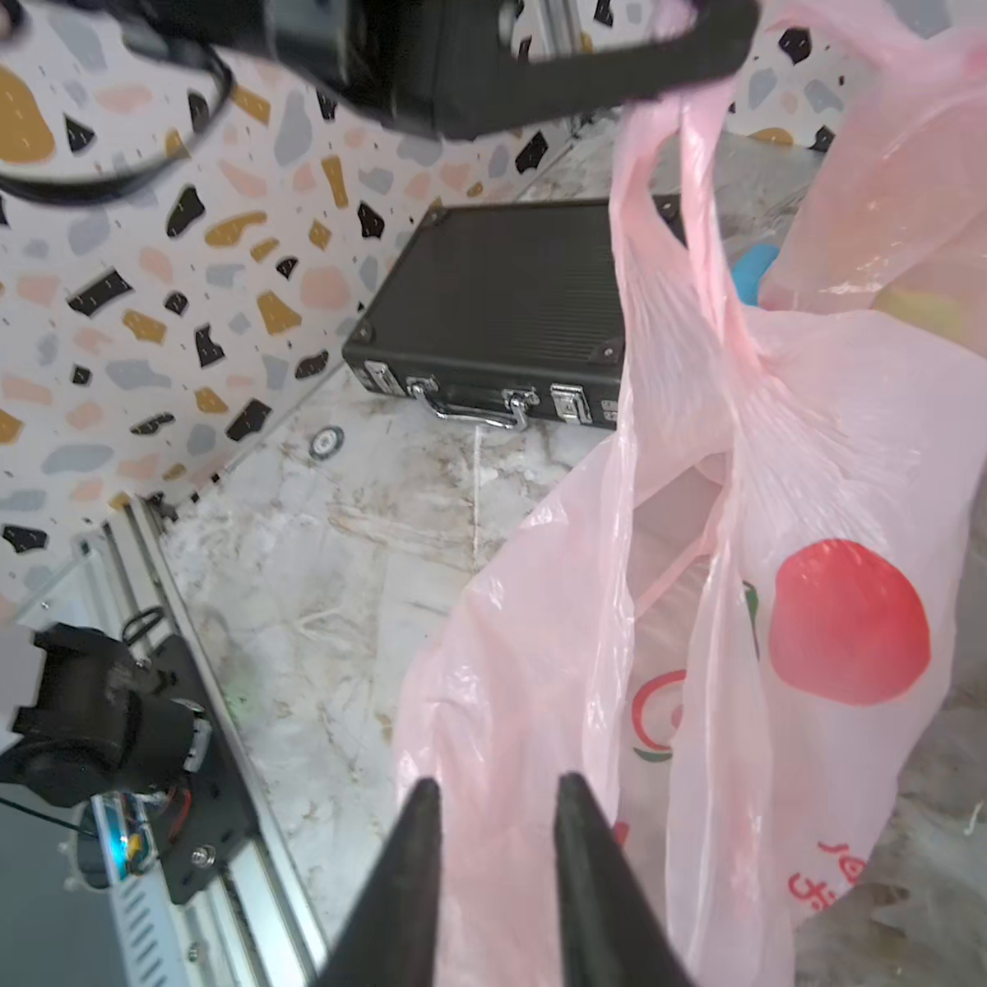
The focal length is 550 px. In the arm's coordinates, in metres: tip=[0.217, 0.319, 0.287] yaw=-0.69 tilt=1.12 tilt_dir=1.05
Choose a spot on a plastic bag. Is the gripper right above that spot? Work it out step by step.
Plastic bag: at (834, 428)
Going straight down, the gripper lands at: (668, 886)
Gap right in the image ≈ 0.092 m
Gap up in the image ≈ 0.107 m
Image right, in the arm's axes = (cos(yaw), sin(yaw)) = (cos(-0.69), sin(-0.69)) = (0.771, -0.637)
Image up, in the arm's axes = (-sin(yaw), cos(yaw)) = (0.637, 0.771)
Move = gap right · image right + gap up · image up = 0.092 · (0.771, -0.637) + 0.107 · (0.637, 0.771) = (0.139, 0.024) m
Goal = tip + move = (0.217, 0.319) + (0.139, 0.024) = (0.356, 0.343) m
Length of the move = √(0.139² + 0.024²) = 0.141 m
Lined up (within 0.02 m)? 0.141 ≥ 0.02, so no
